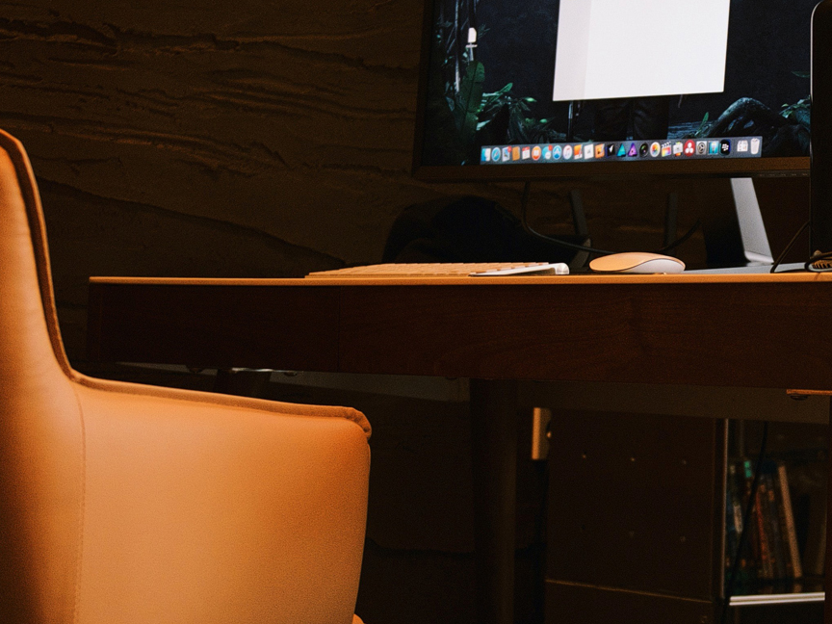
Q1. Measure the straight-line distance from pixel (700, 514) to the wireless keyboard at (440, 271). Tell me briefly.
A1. Estimated: 0.79 m.

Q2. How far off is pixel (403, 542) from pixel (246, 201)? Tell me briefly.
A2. Straight line: 0.55 m.

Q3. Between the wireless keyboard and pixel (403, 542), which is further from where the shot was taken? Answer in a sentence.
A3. Pixel (403, 542) is more distant.

